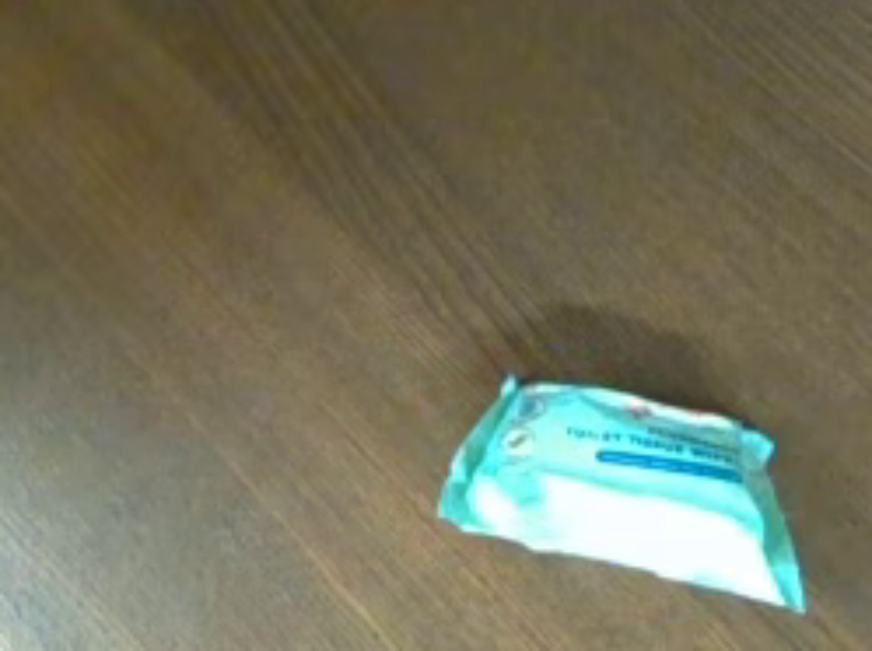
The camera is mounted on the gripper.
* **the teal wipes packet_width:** 0.057 m
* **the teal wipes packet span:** 0.112 m
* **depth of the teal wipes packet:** 0.388 m
